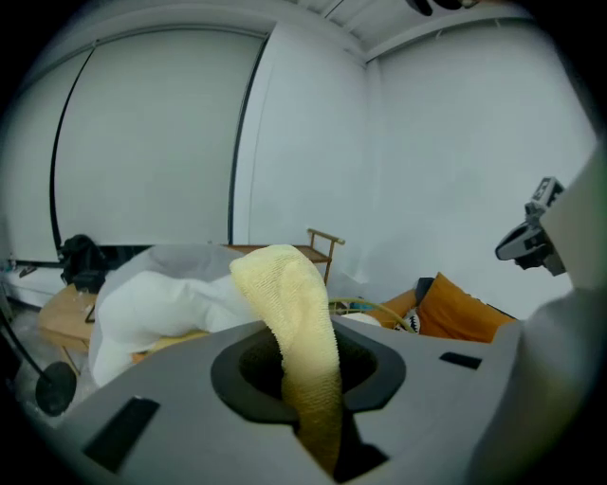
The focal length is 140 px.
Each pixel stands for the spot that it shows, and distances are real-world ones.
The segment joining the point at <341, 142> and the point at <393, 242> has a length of 907 mm.
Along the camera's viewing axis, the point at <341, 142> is 1009 mm out.
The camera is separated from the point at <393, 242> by 1013 mm.
